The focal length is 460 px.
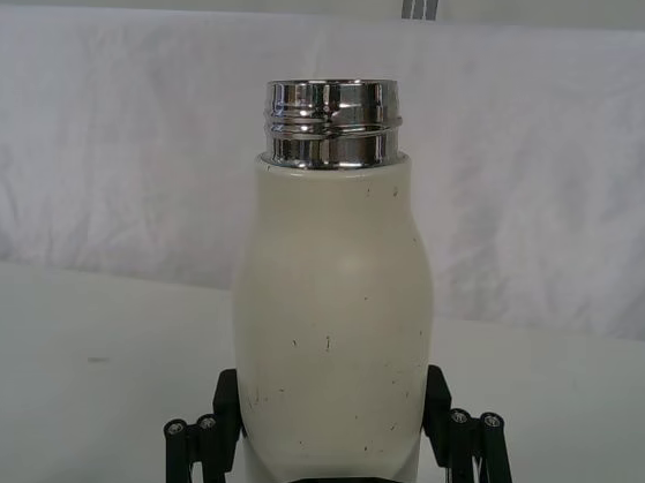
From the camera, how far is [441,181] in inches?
20.24

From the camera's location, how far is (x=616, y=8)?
0.639m

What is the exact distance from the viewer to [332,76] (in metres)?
0.498

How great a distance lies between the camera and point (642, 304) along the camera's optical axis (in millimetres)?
516

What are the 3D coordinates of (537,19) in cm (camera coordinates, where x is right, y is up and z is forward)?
(31.2, 32.4, 65.7)

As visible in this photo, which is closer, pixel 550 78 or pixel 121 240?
pixel 550 78

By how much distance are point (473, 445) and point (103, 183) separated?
56.2 cm

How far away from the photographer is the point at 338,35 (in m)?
0.487

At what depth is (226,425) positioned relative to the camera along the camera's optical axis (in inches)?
5.87

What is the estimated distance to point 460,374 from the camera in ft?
1.308

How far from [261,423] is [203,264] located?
465 millimetres

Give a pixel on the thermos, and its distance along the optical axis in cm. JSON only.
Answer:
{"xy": [332, 321], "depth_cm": 12.1}

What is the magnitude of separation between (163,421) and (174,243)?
1.009 ft

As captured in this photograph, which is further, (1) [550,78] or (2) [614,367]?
(1) [550,78]

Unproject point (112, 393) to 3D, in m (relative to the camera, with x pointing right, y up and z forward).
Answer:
(-0.158, -0.115, 0.339)

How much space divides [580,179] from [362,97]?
46.3 centimetres

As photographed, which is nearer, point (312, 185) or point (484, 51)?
point (312, 185)

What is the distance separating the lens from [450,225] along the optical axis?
0.526 m
